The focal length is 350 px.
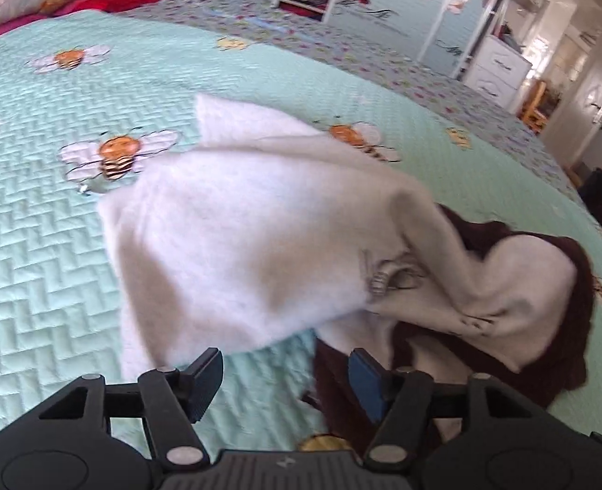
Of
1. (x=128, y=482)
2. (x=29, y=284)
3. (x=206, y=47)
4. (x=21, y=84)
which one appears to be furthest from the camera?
(x=206, y=47)

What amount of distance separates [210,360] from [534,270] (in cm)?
20.4

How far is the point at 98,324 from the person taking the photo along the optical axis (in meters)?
0.21

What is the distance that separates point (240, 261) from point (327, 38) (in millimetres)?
1111

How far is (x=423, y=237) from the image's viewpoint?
0.20 m

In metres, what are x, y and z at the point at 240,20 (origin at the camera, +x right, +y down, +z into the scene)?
(-0.185, -0.728, 0.931)

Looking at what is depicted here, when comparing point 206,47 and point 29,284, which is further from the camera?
point 206,47

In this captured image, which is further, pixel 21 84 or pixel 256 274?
pixel 21 84

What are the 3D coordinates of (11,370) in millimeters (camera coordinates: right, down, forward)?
(-194, 80, 158)

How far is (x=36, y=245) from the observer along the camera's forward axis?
231 millimetres

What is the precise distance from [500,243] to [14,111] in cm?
60.1

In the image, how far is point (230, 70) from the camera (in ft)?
1.92

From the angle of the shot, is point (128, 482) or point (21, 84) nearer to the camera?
point (128, 482)

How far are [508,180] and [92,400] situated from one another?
0.81 meters

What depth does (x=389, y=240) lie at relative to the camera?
0.20 metres

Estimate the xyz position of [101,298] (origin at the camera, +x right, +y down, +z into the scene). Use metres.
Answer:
(-0.149, 0.038, 0.224)

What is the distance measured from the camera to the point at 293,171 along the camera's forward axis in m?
0.21

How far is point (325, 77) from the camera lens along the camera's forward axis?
0.70 metres

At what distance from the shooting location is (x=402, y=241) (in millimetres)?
205

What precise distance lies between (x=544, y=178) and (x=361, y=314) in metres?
0.98

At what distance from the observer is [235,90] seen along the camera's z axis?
52.5 centimetres

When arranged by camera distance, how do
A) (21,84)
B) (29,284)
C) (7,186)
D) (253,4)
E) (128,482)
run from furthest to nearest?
(253,4)
(21,84)
(7,186)
(29,284)
(128,482)

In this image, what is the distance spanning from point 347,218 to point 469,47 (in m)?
2.39
